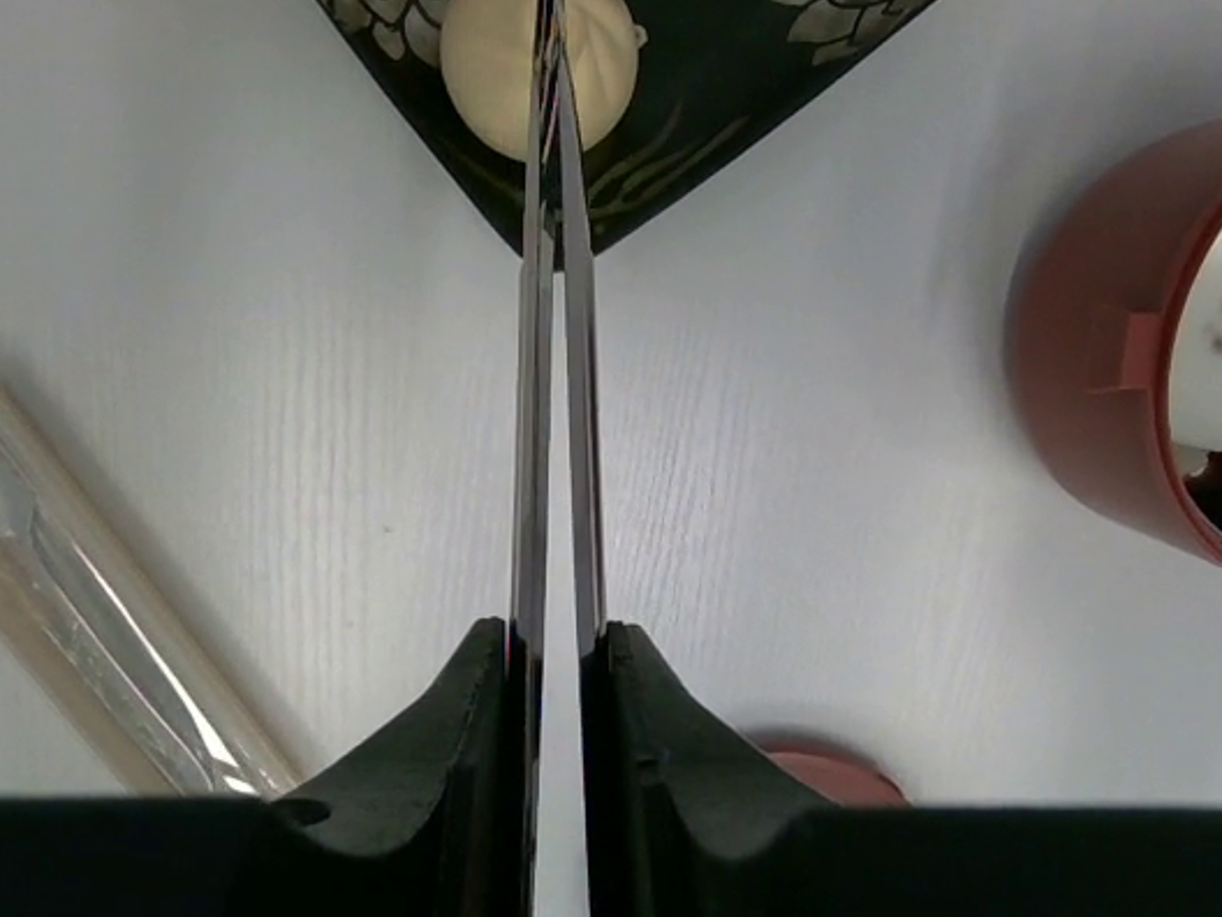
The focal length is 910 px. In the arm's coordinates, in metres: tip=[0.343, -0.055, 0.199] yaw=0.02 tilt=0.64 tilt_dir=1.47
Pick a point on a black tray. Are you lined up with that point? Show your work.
Black tray: at (757, 38)
Where the gripper would land if lowered vertically: (529, 469)
Offset right in the picture ≈ 0.073 m
Offset up in the picture ≈ 0.142 m
Picture right, in the arm's axes = (cos(yaw), sin(yaw)) = (cos(0.02), sin(0.02)) = (1.000, 0.020)
Picture up, in the arm's axes = (-sin(yaw), cos(yaw)) = (-0.020, 1.000)
Move = offset right × picture right + offset up × picture up = 0.073 × (1.000, 0.020) + 0.142 × (-0.020, 1.000) = (0.070, 0.143) m
New position = tip + move = (0.343, -0.055) + (0.070, 0.143) = (0.413, 0.088) m
Distance to move = √(0.070² + 0.143²) = 0.159 m
Lined up (within 0.02 m)? 0.159 ≥ 0.02, so no
